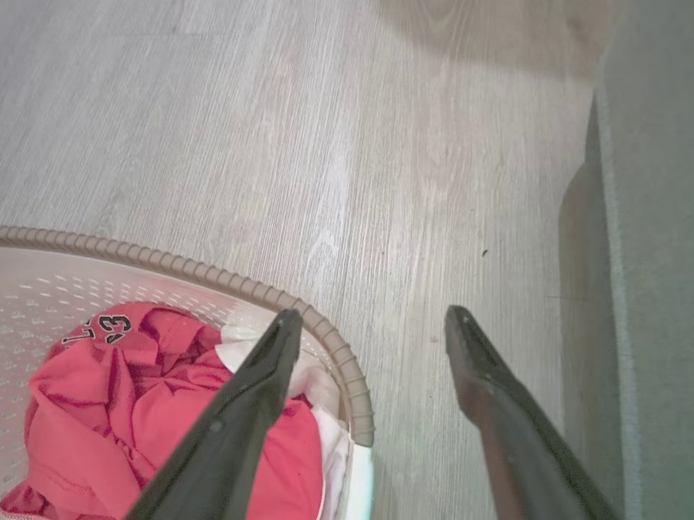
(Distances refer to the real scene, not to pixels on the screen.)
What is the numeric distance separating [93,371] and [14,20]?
599mm

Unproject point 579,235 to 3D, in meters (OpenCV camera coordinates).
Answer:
(0.208, -0.023, 0.305)

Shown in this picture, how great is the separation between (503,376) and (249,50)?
47.5cm

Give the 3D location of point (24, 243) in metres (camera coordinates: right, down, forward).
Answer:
(-0.180, -0.010, 0.204)

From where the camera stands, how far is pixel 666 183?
0.156 metres

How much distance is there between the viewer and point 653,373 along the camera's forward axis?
0.500ft

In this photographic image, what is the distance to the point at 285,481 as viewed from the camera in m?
0.216

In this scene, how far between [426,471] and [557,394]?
0.119 m

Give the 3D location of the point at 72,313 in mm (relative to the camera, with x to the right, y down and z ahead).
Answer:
(-200, 39, 267)

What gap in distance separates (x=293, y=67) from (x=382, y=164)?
0.169 m

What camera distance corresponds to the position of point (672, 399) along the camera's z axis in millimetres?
141

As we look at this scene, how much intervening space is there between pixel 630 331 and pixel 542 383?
12.3 centimetres

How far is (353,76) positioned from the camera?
39.7 centimetres

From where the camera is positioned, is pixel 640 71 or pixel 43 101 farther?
pixel 43 101

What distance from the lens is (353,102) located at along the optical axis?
38.6cm

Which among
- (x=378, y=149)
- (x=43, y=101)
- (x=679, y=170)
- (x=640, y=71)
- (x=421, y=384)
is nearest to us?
(x=679, y=170)

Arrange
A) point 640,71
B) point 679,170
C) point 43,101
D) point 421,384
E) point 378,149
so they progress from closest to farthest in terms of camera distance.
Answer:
point 679,170 < point 640,71 < point 421,384 < point 378,149 < point 43,101

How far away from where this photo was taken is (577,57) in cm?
36.5

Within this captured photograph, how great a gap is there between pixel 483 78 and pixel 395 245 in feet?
0.703

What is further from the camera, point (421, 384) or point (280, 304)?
point (421, 384)

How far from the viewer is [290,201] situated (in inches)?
14.08

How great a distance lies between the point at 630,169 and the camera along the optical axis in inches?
7.20

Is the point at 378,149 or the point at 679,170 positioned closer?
the point at 679,170
